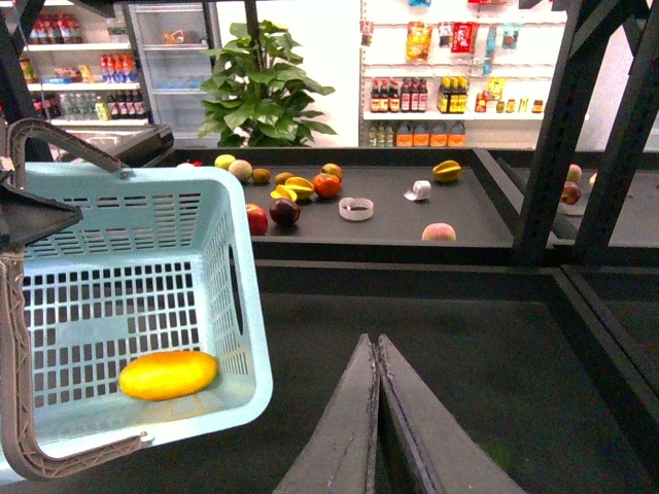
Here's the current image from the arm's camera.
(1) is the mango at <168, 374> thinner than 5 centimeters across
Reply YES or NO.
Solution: NO.
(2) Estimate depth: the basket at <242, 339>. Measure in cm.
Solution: 46.0 centimeters.
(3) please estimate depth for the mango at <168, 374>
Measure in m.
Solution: 0.523 meters.
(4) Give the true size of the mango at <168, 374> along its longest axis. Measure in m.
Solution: 0.125 meters.
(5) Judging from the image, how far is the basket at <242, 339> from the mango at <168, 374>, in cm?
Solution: 13.8 centimeters.
